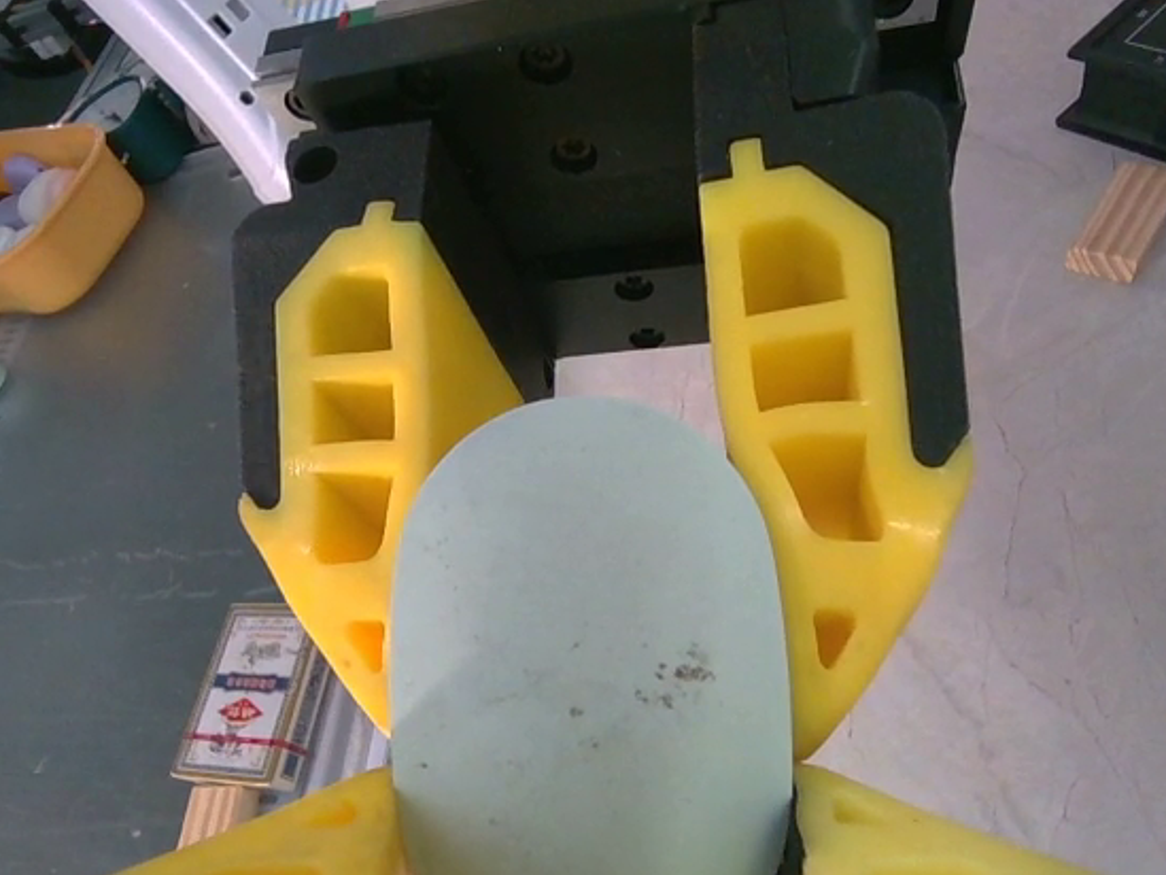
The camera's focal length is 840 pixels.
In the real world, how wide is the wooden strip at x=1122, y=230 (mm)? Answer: roughly 28 mm
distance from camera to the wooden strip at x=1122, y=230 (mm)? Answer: roughly 382 mm
